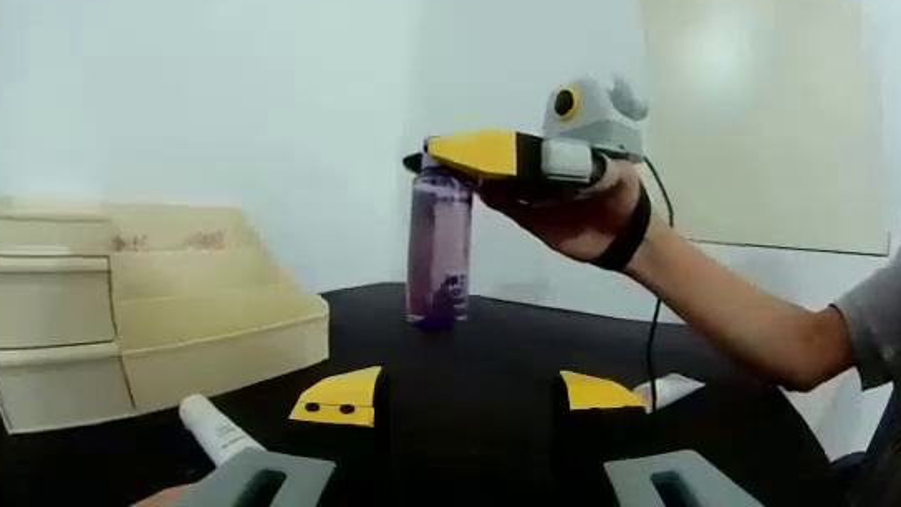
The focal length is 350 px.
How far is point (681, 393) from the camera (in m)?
0.260
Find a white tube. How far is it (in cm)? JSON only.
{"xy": [216, 431], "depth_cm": 14.3}
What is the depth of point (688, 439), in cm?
19.0
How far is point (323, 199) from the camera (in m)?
0.585
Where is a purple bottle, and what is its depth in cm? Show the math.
Pixel: (441, 211)
Opposite edges: (410, 240), (469, 243)
Size in pixels = sqrt((469 - 410)^2 + (243 - 240)^2) = 59 px
Real size ≈ 3.3 cm
Distance = focal length * real size / size in pixels = 350 * 3.3 / 59 = 19.6 cm
